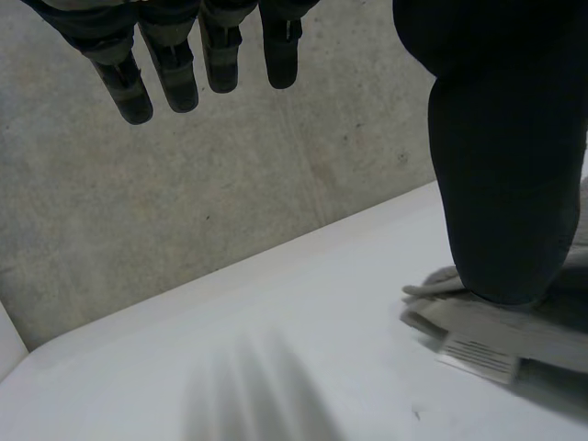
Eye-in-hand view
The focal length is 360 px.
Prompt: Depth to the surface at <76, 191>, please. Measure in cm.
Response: 56.4 centimeters

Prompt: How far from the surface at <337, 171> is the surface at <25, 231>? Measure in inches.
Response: 20.6 inches

